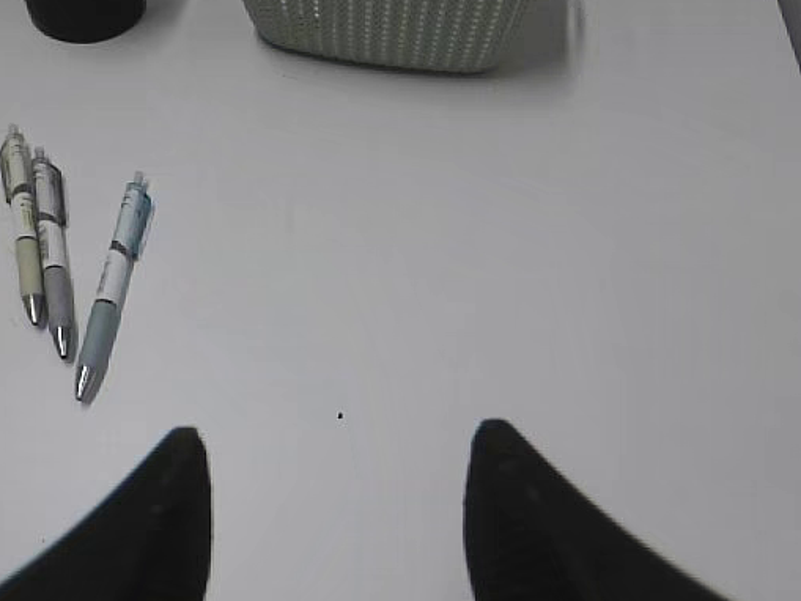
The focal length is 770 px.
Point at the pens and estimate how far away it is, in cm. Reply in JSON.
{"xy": [114, 283], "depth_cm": 38.8}
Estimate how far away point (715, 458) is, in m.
0.352
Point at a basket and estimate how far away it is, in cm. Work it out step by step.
Position in the image: (387, 14)
Edge pixels: (254, 25), (520, 25)
Size in the image = 520 - 254 = 266 px
Actual size: about 16.4 cm
Distance = focal length * actual size / size in the image = 770 * 16.4 / 266 = 47.5 cm
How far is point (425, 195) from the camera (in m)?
0.435
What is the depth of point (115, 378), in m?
0.365
